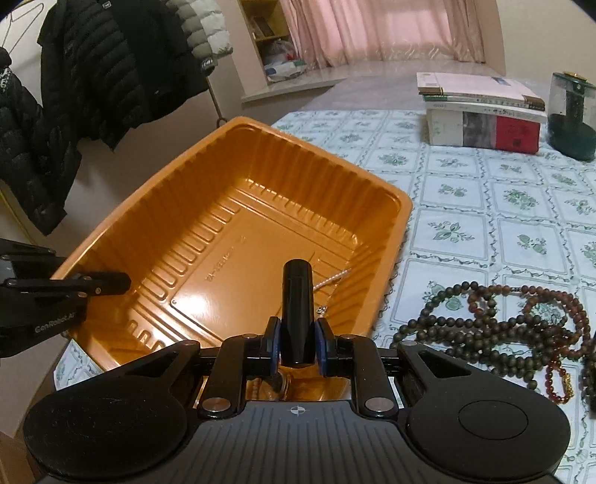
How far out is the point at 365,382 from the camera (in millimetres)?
66

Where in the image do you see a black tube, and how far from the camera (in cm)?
(297, 298), 13.7 cm

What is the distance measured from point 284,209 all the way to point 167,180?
126 millimetres

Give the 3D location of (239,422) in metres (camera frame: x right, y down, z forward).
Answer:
(-0.012, 0.035, 0.051)

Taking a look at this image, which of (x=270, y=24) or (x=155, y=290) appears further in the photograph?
(x=270, y=24)

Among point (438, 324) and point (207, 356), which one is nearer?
point (207, 356)

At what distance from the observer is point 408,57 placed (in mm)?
1447

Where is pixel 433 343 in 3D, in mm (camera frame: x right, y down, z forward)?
(106, 67, 190)

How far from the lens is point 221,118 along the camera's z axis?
4.586 ft

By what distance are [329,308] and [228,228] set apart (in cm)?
12.2

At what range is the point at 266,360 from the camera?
0.281 feet

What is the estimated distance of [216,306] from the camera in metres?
0.224

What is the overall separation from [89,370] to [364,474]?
350 mm

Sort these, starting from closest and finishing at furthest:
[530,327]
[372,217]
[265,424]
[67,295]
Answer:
[265,424] < [67,295] < [530,327] < [372,217]

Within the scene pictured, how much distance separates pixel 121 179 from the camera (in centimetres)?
108.5

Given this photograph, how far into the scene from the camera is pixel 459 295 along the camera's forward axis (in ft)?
0.697

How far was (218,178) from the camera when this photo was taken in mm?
268

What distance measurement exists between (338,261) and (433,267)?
0.308 ft
